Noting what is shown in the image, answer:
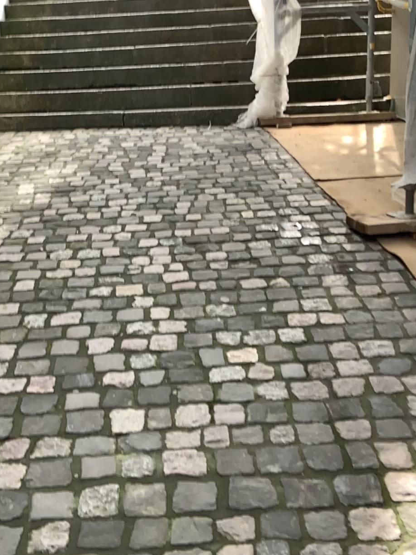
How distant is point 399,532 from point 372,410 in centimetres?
44

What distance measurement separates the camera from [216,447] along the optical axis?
1751mm

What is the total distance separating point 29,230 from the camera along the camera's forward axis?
326 centimetres

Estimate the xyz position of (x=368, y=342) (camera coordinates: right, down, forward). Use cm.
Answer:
(49, 20, 220)

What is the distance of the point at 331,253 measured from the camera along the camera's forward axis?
286 centimetres

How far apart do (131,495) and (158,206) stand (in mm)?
2098

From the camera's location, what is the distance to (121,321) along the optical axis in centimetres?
239

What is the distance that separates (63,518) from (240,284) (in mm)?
1261

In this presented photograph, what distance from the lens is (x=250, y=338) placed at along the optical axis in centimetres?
225

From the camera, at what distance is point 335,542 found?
1.44m

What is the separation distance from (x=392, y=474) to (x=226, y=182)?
248 cm

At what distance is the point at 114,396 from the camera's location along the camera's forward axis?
1.97 metres

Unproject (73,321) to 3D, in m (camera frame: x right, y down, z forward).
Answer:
(-0.45, 0.15, 2.40)

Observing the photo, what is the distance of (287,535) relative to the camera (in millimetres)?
1463

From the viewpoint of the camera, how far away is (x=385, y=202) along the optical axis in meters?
3.33

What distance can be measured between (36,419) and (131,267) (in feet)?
3.36

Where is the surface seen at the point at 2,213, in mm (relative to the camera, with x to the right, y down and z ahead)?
(-1012, -317, 3509)
